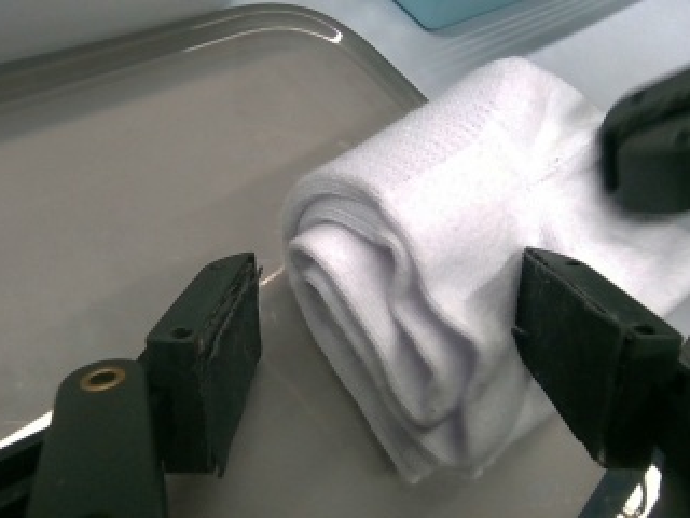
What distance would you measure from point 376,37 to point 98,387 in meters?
0.168

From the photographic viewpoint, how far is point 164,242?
116 mm

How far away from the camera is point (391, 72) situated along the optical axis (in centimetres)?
16.8

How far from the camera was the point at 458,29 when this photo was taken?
20.6cm

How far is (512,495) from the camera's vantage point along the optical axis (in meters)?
0.110

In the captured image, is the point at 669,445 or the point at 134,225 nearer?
the point at 669,445

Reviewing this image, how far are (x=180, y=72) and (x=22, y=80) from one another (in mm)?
42

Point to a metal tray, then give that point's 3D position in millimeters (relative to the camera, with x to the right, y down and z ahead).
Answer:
(78,195), at (-66, -16, 115)

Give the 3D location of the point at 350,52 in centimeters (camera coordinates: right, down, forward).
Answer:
(0.2, -7.5, 17.0)

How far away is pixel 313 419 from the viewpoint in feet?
0.345

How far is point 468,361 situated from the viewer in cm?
8.4

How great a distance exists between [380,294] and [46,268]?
0.252 ft

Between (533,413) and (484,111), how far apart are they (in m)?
0.062

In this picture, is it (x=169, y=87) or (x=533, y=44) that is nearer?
(x=169, y=87)

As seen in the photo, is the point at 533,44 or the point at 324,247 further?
the point at 533,44

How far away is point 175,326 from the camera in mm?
70

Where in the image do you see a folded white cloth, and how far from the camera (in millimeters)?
(443, 268), 82 millimeters

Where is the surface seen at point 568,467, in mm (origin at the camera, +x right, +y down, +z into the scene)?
(56, 52, 118)

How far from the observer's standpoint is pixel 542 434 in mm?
120
